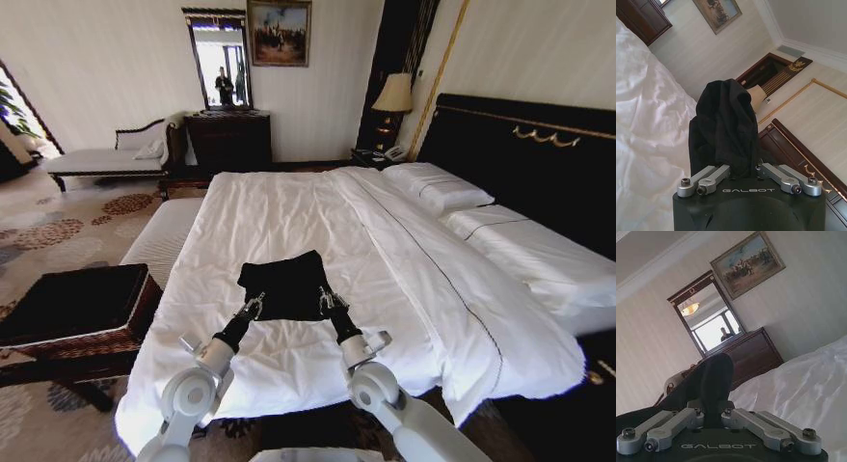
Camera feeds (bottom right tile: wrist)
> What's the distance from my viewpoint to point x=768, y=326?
Around 363cm.
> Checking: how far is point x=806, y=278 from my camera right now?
That's 352cm.
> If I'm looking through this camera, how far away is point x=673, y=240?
Maybe 354cm.
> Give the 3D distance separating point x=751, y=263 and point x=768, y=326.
Around 85cm.
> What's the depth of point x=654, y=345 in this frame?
I'd estimate 386cm.
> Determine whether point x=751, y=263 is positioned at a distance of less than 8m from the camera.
yes
